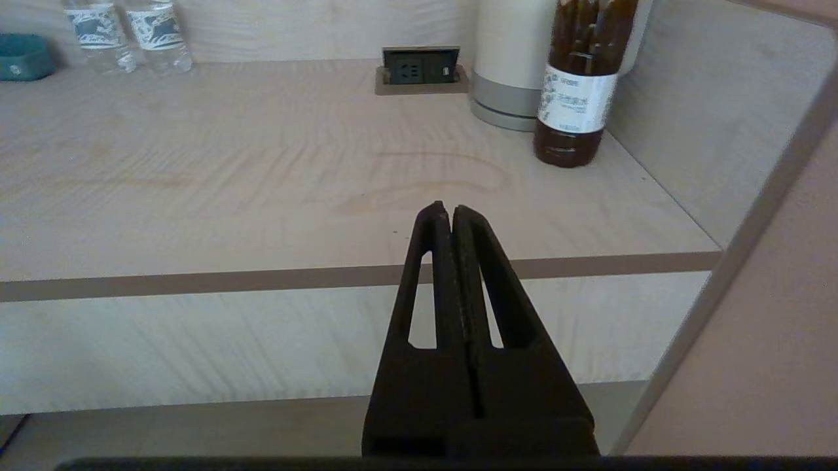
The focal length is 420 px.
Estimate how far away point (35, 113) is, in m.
0.52
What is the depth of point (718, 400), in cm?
34.7
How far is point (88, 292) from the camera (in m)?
0.30
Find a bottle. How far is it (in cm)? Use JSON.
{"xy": [592, 23], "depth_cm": 32.2}
